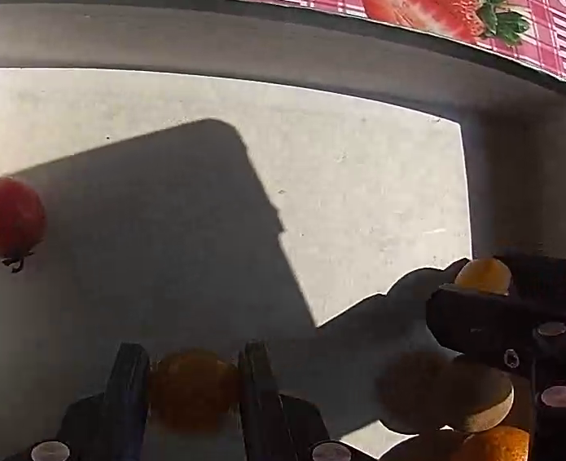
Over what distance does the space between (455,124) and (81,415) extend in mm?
156

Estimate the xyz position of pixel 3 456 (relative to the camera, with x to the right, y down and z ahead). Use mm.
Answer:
(-80, 68, 122)

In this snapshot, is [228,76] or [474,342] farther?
[228,76]

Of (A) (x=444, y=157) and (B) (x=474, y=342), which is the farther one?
(A) (x=444, y=157)

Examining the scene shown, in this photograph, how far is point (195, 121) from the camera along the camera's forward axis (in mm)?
154

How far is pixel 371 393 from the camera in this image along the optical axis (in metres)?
0.152

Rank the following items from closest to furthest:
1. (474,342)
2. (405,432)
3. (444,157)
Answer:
(474,342)
(405,432)
(444,157)

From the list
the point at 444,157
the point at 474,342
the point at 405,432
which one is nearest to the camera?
the point at 474,342

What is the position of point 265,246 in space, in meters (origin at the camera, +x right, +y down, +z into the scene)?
(-0.005, 0.005, 0.152)

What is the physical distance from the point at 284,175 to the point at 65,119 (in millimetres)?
72

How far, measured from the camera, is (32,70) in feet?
0.475

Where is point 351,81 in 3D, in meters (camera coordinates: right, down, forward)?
(0.024, -0.050, 0.164)

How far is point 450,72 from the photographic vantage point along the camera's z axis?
0.512ft

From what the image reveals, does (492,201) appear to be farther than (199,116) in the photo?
Yes

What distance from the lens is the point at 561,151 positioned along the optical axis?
0.532 feet

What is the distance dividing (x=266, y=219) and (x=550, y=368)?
92mm

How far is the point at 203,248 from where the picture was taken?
14.8 centimetres

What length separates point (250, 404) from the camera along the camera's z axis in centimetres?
10.0

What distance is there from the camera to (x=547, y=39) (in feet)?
0.668

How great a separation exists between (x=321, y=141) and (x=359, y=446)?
0.322 ft

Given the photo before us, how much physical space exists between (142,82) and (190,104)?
0.69 inches

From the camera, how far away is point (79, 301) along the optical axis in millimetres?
136

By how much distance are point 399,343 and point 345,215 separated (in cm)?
4.5
